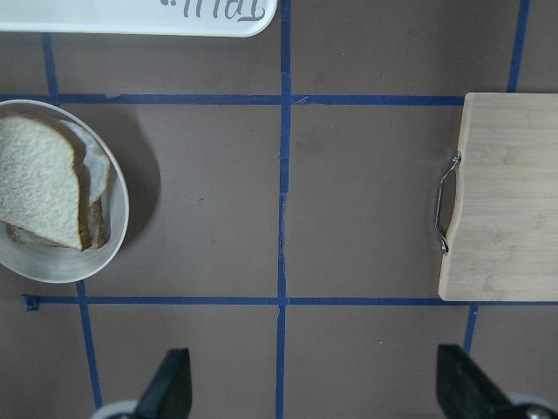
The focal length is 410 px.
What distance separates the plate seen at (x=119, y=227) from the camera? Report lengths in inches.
18.0 inches.
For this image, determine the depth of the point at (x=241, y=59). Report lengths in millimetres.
417 millimetres.
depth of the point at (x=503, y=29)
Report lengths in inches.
16.1 inches.
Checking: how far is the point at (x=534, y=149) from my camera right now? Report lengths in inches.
16.8 inches.
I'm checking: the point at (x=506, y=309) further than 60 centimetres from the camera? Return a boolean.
False
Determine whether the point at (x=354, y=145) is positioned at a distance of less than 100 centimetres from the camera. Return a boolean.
True
